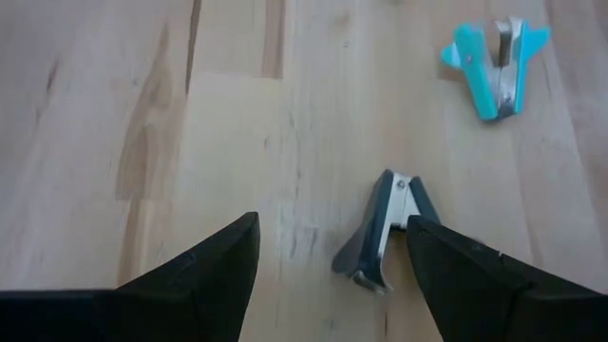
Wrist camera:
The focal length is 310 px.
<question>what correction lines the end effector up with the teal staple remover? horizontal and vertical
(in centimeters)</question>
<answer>9.1 cm right and 5.1 cm up in the end effector's frame.</answer>
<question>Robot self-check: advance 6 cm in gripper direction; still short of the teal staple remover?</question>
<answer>yes</answer>
